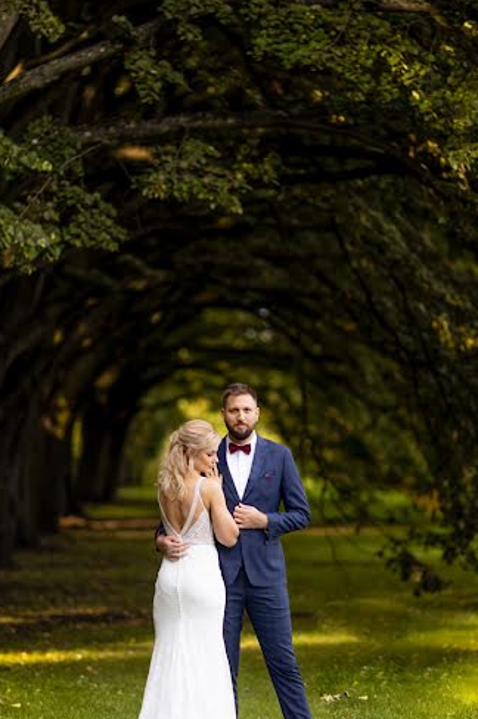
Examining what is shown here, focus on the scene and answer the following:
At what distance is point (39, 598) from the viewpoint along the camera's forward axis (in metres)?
42.5

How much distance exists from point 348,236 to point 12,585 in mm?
11405

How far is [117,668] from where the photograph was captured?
2864 cm

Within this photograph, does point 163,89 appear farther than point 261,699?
Yes

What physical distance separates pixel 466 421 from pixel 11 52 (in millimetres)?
8028

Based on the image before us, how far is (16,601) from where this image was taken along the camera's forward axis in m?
41.4

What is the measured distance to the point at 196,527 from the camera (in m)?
16.0

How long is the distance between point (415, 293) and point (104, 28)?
29.3ft

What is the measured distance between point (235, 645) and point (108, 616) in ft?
72.3

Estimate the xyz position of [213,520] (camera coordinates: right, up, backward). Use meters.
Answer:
(-0.14, -0.90, -15.99)

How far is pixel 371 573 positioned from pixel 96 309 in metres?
8.45

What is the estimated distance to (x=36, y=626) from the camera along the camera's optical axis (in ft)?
119

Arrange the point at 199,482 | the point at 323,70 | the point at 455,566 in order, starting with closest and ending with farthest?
the point at 199,482
the point at 323,70
the point at 455,566

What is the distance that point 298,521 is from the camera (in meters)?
16.2

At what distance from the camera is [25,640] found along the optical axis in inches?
1319

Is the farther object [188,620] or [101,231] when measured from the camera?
[101,231]

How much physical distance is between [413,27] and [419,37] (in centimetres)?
11

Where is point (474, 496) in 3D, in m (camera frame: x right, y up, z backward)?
(2.95, -1.72, -35.82)

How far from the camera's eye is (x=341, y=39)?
2585cm

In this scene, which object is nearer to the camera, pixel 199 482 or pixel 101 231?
pixel 199 482

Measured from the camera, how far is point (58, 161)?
27.1 meters

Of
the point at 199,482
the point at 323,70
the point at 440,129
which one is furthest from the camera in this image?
the point at 323,70

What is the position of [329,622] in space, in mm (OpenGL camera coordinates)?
(1194, -3455, -37580)
